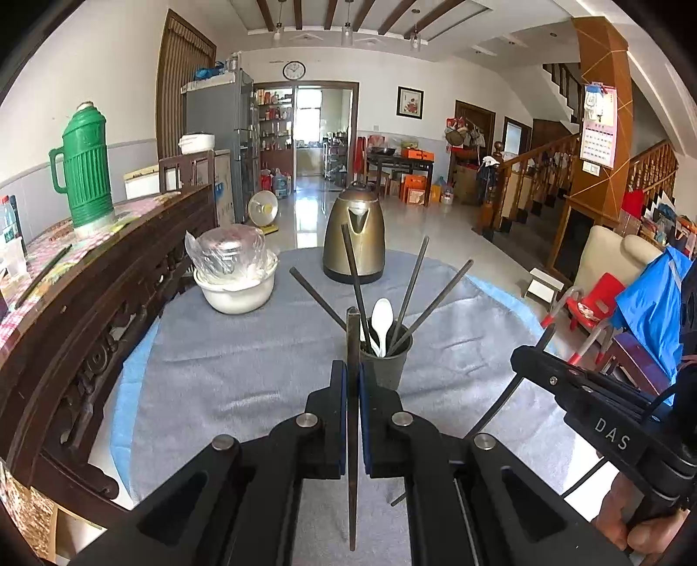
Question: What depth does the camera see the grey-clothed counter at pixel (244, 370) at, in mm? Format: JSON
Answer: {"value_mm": 390}

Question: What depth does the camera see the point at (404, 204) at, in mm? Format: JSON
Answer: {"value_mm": 3825}

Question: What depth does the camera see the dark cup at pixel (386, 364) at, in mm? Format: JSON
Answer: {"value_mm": 311}

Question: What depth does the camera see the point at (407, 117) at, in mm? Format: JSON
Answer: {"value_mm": 3719}

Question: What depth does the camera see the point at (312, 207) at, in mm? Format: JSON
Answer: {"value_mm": 3434}

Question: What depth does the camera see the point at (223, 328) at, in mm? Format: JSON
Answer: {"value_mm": 467}

